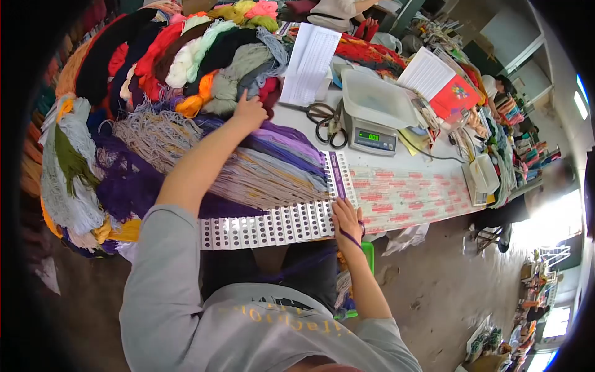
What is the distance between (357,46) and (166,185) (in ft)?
3.588

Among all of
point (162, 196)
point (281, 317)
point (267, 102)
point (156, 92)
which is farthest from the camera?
point (267, 102)

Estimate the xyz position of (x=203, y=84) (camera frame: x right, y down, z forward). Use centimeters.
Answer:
(-27.7, -28.3, 37.4)

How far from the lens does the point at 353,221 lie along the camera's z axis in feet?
1.558

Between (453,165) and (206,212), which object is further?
(453,165)

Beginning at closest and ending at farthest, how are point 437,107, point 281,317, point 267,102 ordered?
point 281,317 → point 267,102 → point 437,107

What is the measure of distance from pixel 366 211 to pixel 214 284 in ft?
1.662

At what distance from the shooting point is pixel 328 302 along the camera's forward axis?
507 mm

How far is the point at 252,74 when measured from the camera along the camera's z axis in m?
0.432

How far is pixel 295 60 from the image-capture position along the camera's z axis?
18.35 inches

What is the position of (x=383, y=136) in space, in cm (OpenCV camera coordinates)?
(25.2, -19.8, 60.6)

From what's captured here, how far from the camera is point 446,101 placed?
2.367 ft

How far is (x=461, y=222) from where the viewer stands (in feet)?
5.624

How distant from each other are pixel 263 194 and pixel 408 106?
24.37 inches

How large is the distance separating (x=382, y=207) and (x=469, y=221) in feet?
7.111

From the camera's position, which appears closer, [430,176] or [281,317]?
[281,317]

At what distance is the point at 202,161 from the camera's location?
31.0 centimetres

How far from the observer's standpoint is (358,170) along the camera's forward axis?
0.585 meters

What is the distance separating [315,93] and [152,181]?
1.842ft

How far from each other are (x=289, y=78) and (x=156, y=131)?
42.1 cm

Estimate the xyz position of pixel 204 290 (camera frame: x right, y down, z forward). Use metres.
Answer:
(-0.336, 0.303, 0.473)

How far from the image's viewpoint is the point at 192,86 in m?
0.375

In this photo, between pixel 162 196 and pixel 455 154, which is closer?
pixel 162 196
